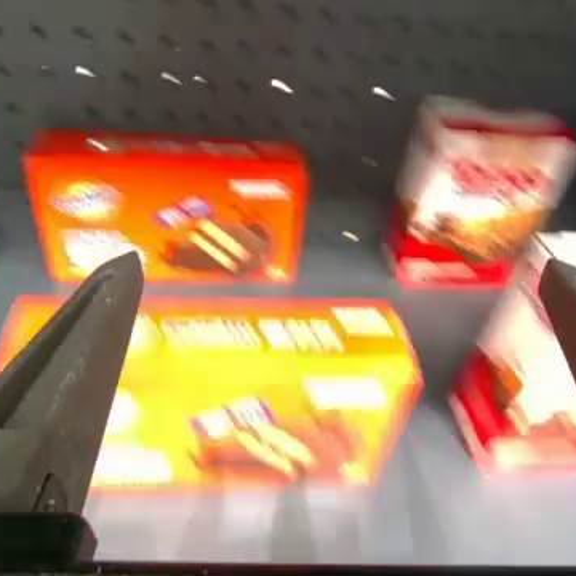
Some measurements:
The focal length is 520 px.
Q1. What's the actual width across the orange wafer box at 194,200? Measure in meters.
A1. 0.112m

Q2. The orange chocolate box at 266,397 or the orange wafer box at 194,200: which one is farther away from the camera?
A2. the orange wafer box

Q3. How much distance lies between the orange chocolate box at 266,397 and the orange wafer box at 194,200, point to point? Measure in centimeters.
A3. 18.6cm

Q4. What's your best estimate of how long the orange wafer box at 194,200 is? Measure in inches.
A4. 7.7in

